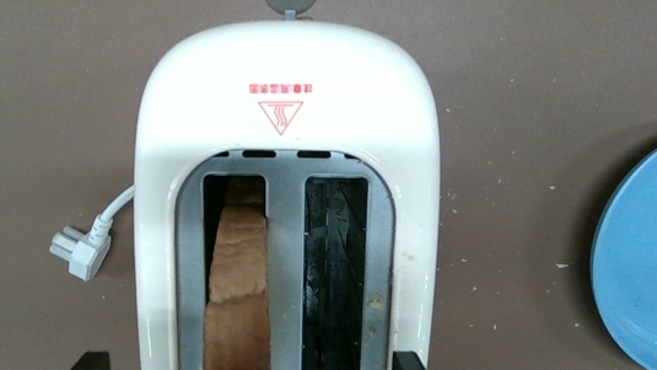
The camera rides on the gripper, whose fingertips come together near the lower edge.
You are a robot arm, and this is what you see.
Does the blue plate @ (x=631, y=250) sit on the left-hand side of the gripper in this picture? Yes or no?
no
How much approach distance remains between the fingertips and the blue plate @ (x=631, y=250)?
181 mm
